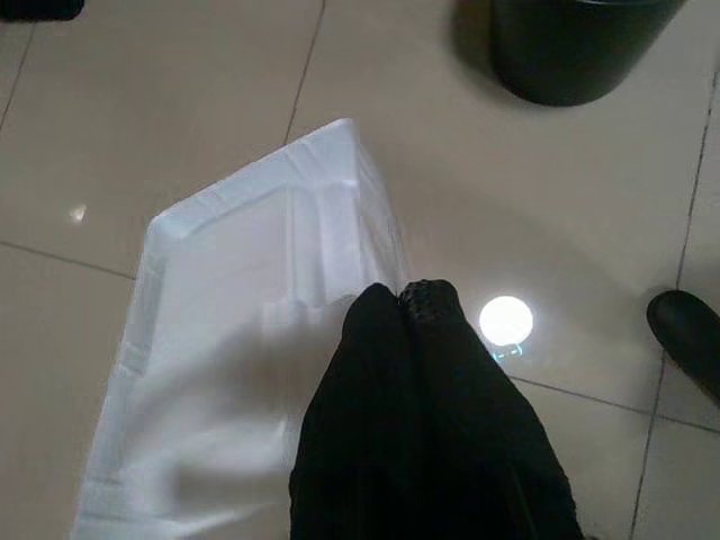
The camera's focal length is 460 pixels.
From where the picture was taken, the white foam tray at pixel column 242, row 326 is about 13.2 centimeters away.
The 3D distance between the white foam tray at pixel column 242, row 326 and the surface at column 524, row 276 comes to 54.8 centimeters.
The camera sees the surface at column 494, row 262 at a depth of 62.8 centimeters.
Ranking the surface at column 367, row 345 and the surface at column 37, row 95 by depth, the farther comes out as the surface at column 37, row 95.
